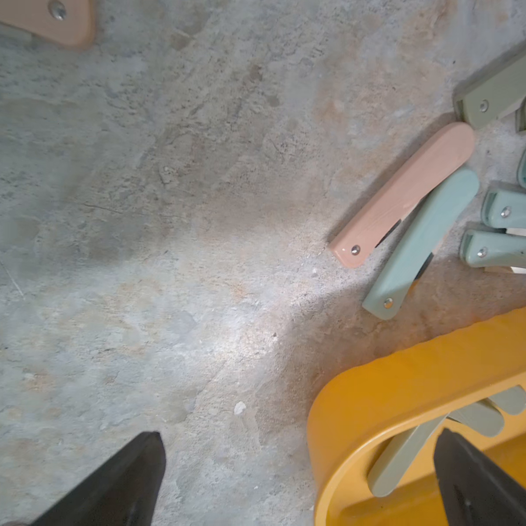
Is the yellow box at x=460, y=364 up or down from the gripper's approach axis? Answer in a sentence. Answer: Shift down.
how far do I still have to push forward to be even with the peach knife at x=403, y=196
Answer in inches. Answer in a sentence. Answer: I'd say 3.9 in.
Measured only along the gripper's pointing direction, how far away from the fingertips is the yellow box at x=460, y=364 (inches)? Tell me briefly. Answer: Still 2.4 in.
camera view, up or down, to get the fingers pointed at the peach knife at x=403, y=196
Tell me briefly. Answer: Up, in the camera frame.
